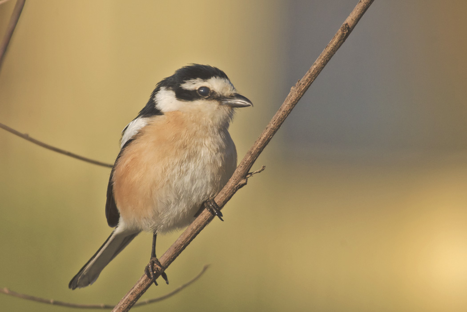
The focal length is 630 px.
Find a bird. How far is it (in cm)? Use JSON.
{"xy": [169, 162], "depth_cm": 32.6}
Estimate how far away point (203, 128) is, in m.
0.330
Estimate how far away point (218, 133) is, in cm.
33.3
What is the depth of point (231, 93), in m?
0.327
